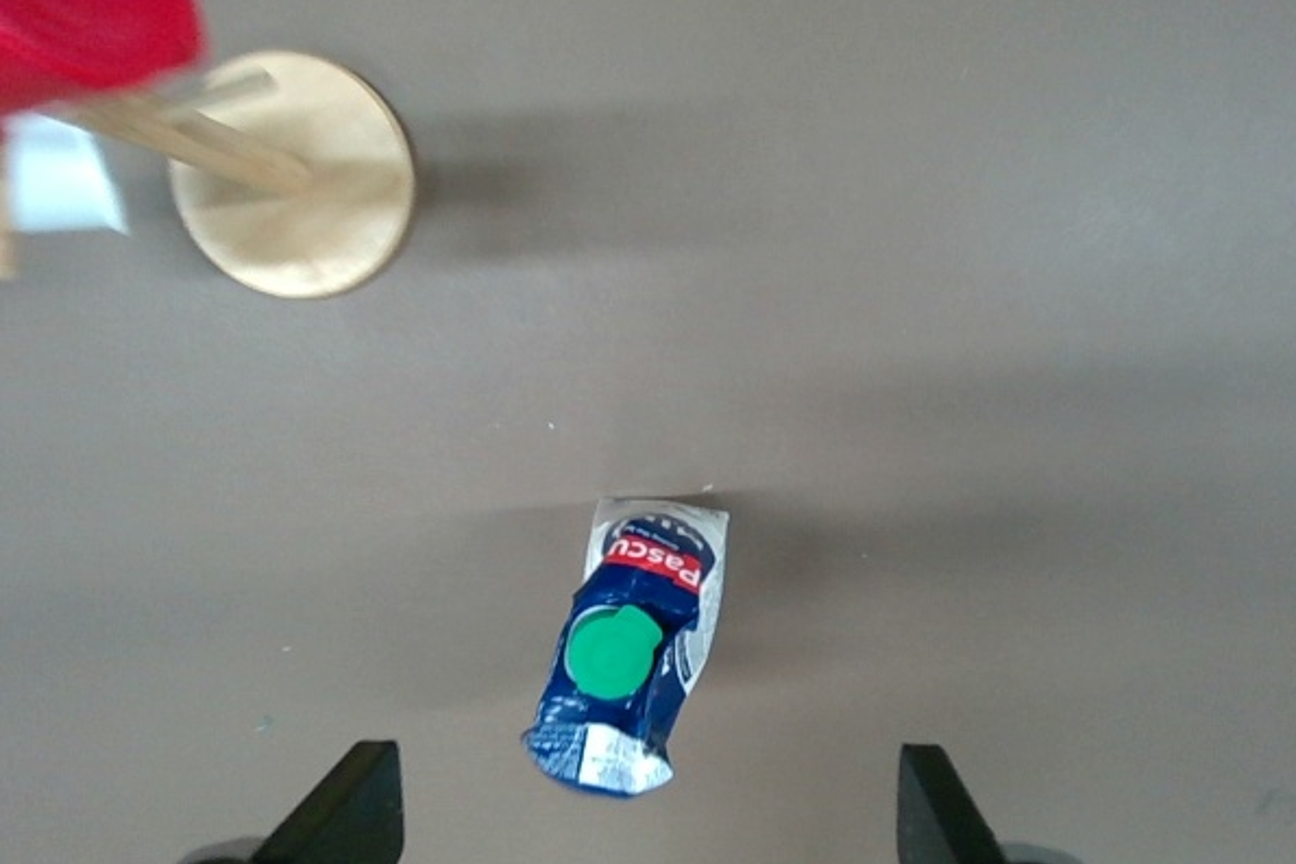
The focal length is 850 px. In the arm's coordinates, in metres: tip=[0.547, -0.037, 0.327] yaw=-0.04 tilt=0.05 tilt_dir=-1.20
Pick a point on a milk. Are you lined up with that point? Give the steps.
Milk: pixel (632, 645)
Going straight down, the gripper lands at: (668, 588)
Error right in the image ≈ -0.012 m
Error up in the image ≈ -0.017 m
Image right, in the arm's axes = (cos(yaw), sin(yaw)) = (cos(-0.04), sin(-0.04)) = (0.999, -0.040)
Image up, in the arm's axes = (-sin(yaw), cos(yaw)) = (0.040, 0.999)
Move = error right * image right + error up * image up = -0.012 * (0.999, -0.040) + (-0.017) * (0.040, 0.999) = (-0.013, -0.017) m
Target = tip + move = (0.547, -0.037) + (-0.013, -0.017) = (0.534, -0.054) m
Length of the move = sqrt((-0.013)^2 + (-0.017)^2) = 0.021 m
Lined up (within 0.02 m)? 0.021 >= 0.02, so no
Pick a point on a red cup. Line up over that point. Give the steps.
Red cup: pixel (88, 22)
Going straight down, the gripper lands at: (668, 588)
Error right in the image ≈ -0.119 m
Error up in the image ≈ 0.160 m
Image right, in the arm's axes = (cos(yaw), sin(yaw)) = (cos(-0.04), sin(-0.04)) = (0.999, -0.040)
Image up, in the arm's axes = (-sin(yaw), cos(yaw)) = (0.040, 0.999)
Move = error right * image right + error up * image up = -0.119 * (0.999, -0.040) + 0.160 * (0.040, 0.999) = (-0.112, 0.165) m
Target = tip + move = (0.547, -0.037) + (-0.112, 0.165) = (0.435, 0.128) m
Length of the move = sqrt((-0.112)^2 + 0.165^2) = 0.199 m
Lined up before moving (within 0.02 m)? 0.199 >= 0.02, so no
